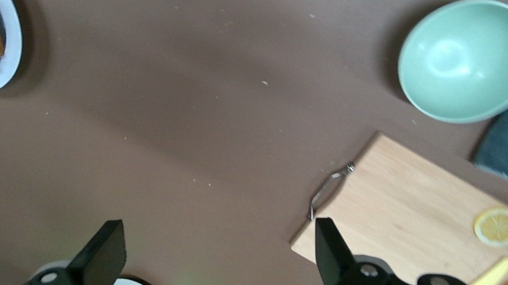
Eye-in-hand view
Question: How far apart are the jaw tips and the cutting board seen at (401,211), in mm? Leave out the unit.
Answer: 394

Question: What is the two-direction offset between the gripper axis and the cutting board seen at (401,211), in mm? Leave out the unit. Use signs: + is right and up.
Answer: 242, -126

